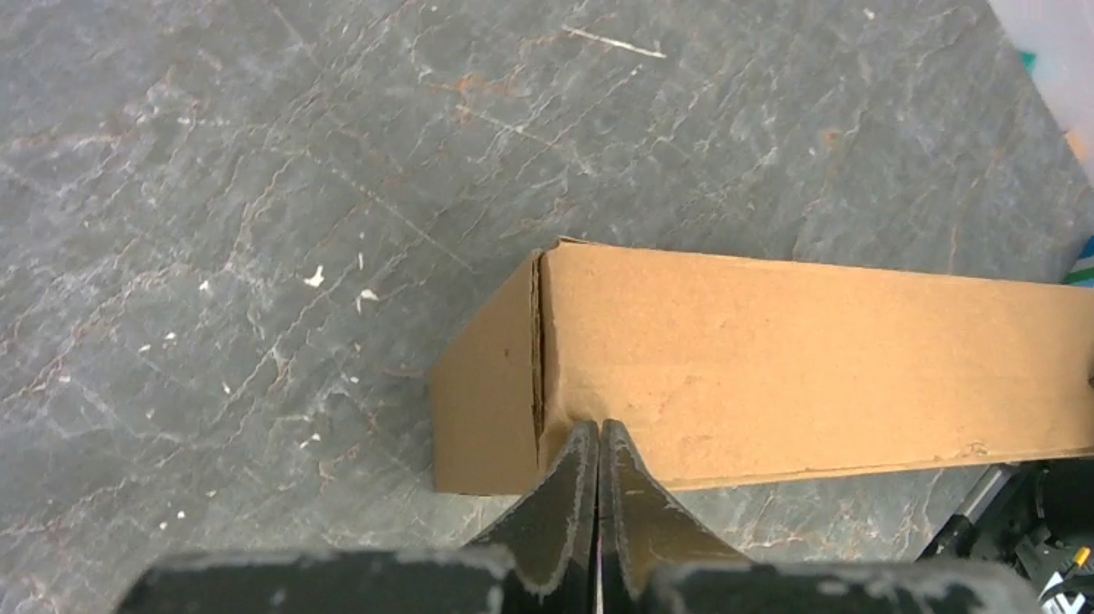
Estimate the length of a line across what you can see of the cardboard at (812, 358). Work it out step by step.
Physical size ~ 6.2 cm
Edges: (810, 264), (816, 477)
Size in the image = sqrt((816 - 810)**2 + (477 - 264)**2) = 213 px
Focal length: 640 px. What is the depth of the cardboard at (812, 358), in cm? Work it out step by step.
Distance from the camera = focal length * physical size / size in the image = 640 * 6.2 / 213 = 18.6 cm
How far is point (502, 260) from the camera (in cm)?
34.1
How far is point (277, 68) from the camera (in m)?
0.310
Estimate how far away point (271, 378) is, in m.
0.289
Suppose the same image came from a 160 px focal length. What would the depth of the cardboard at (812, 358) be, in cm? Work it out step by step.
Distance from the camera = focal length * physical size / size in the image = 160 * 6.2 / 213 = 4.7 cm
